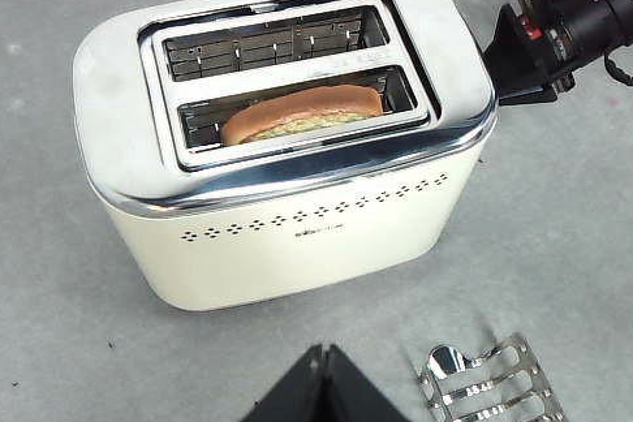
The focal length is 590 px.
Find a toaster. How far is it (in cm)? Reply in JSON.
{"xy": [278, 216], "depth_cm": 34.6}
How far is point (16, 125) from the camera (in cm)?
55.5
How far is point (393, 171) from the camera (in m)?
0.342
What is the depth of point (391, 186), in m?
0.356
